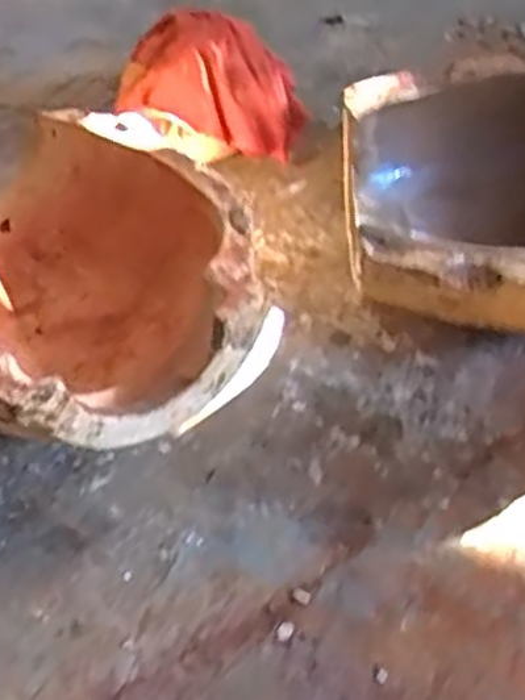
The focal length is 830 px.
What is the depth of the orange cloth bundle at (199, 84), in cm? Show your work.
Opposite edges: (130, 54), (308, 115)
Physical span ≈ 19.9 cm
Span in the image = √((308 − 130)² + (115 − 54)²) = 188 px
Distance from the camera = focal length × physical span / span in the image = 830 × 19.9 / 188 = 87.9 cm
